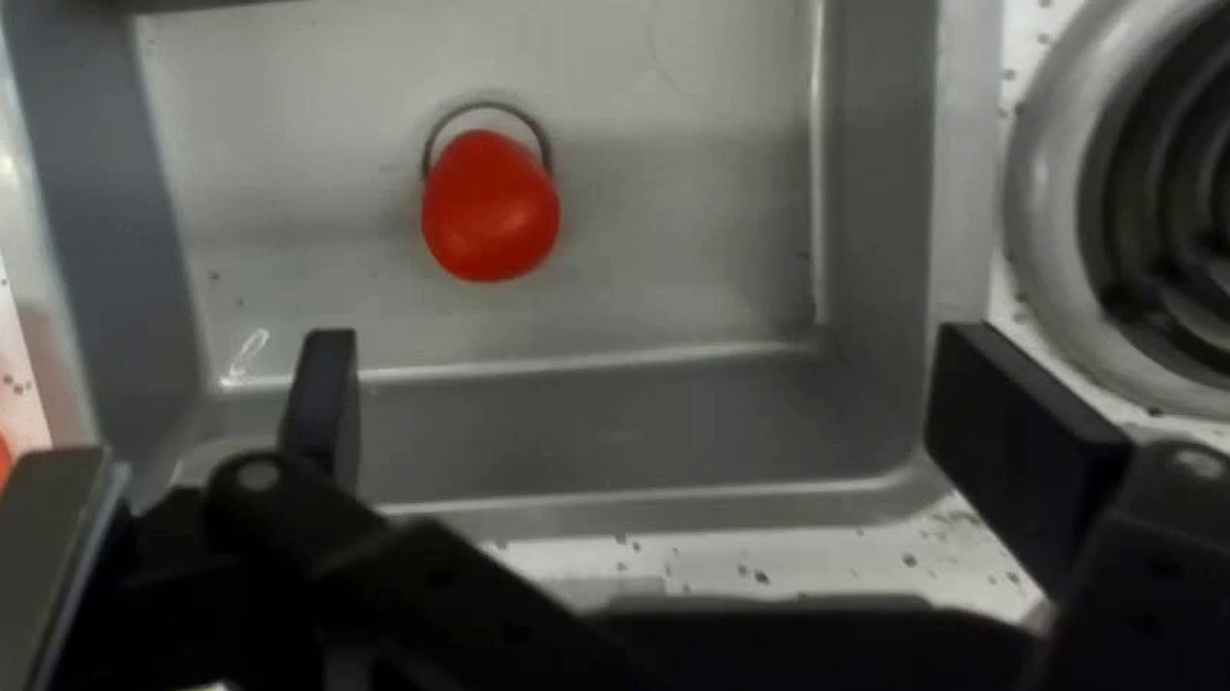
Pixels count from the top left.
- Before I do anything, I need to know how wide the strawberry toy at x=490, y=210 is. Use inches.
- Around 1.6 in across.
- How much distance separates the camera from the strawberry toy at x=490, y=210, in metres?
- It's roughly 0.302 m from the lens.
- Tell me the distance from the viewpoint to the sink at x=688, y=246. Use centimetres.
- Roughly 34.4 cm from the viewpoint.
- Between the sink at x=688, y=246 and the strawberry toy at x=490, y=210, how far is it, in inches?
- ~3.1 in
